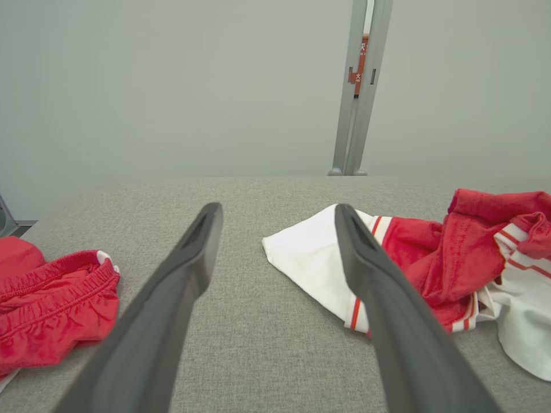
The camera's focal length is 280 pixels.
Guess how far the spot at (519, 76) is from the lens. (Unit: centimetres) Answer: Approx. 66.3 centimetres
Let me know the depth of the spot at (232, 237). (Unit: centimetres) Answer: Approx. 31.8 centimetres
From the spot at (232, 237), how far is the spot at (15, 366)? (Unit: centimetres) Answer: Approx. 20.3 centimetres
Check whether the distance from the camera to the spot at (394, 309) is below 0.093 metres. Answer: Yep
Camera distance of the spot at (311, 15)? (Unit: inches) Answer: Approx. 23.0 inches
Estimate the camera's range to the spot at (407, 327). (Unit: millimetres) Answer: Approx. 63 millimetres
